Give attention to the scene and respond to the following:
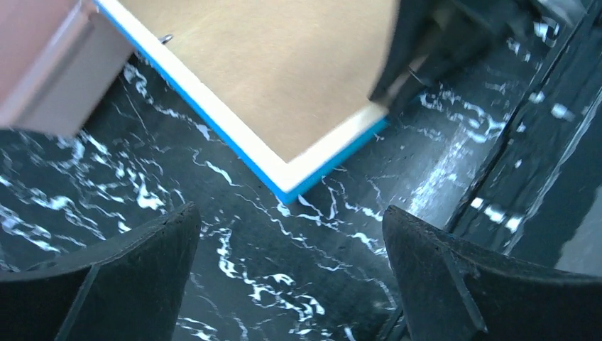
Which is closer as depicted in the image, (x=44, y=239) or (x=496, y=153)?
(x=496, y=153)

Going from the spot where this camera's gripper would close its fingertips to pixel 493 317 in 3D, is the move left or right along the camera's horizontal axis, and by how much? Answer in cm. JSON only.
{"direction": "right", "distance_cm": 4.6}

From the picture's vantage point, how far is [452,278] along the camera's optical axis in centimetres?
8.4

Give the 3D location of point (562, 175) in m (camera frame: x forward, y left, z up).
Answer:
(0.383, -0.338, -0.002)

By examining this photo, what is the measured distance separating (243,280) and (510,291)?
37.7 cm

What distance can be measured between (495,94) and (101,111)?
569 millimetres

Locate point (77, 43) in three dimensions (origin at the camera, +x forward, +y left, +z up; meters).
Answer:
(0.371, 0.268, 0.159)

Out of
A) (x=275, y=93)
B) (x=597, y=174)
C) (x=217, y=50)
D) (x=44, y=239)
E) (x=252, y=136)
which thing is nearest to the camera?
(x=252, y=136)

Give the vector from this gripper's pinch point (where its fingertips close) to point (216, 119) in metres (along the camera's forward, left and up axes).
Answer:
(0.080, 0.057, 0.058)

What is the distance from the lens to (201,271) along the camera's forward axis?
409 mm

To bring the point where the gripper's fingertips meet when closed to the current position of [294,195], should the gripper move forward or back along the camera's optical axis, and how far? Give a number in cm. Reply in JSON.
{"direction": "forward", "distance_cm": 6.2}

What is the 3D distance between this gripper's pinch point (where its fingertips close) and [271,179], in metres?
0.060

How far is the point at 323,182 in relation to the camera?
0.413 meters

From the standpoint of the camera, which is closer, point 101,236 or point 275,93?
point 275,93

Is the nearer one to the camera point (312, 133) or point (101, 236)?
point (312, 133)

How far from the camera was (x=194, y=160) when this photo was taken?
43.6cm

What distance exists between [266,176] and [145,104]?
340 millimetres

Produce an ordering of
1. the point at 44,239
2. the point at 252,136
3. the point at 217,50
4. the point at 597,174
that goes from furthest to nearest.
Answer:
the point at 44,239 > the point at 597,174 > the point at 217,50 > the point at 252,136

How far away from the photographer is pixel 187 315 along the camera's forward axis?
1.317 feet

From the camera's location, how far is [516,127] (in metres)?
0.401

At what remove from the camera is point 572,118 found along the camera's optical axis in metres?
0.395

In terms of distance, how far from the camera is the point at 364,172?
0.409 meters

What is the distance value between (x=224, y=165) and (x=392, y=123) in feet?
0.779

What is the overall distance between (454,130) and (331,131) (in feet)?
0.843

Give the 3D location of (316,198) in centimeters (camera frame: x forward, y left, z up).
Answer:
(41.0, -2.9, -3.3)

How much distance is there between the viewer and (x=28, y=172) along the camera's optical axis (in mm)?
460

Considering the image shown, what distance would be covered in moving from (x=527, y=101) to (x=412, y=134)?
0.521ft
